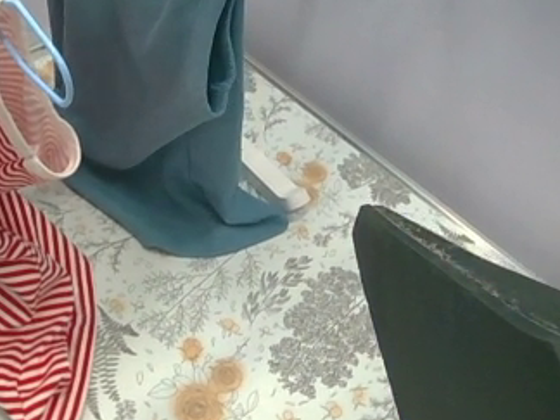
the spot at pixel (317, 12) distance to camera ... 85.3 centimetres.
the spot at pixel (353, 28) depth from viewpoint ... 82.8 centimetres.
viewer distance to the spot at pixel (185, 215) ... 71.2 centimetres.
